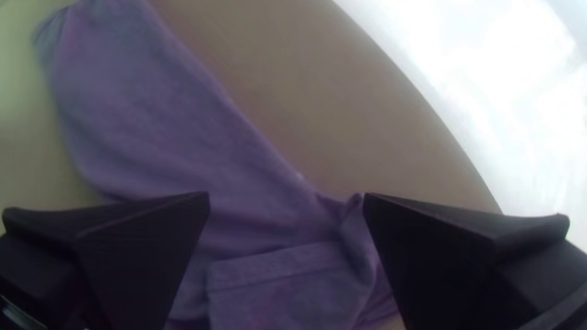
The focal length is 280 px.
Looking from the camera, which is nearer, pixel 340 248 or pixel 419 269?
pixel 419 269

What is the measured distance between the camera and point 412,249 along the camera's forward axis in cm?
7.6

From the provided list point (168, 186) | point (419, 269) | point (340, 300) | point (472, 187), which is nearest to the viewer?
point (419, 269)

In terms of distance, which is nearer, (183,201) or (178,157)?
(183,201)

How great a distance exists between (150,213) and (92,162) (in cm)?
20.5

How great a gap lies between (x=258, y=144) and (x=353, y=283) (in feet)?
0.430

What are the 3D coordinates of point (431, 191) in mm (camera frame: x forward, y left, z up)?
(253, -140, -31)

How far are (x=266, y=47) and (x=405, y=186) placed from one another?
20.2 centimetres

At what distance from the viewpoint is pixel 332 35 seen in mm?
286

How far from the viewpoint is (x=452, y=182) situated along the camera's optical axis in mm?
259

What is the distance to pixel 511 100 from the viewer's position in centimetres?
35.9

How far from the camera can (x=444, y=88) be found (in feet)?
1.482

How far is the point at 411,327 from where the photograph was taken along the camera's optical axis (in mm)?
74

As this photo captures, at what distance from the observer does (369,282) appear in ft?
0.576

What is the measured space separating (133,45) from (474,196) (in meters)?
0.406

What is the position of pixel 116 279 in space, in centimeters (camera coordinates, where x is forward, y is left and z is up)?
(4.9, 4.0, -2.8)

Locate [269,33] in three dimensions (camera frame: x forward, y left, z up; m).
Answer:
(0.276, 0.026, 0.144)

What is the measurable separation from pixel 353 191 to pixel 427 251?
177mm

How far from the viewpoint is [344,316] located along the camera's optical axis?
164 mm

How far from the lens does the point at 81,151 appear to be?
0.206 metres

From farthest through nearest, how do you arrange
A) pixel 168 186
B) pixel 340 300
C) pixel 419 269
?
pixel 168 186 > pixel 340 300 > pixel 419 269

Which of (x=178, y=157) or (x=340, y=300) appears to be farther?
(x=178, y=157)

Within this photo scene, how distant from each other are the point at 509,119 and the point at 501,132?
0.029 meters
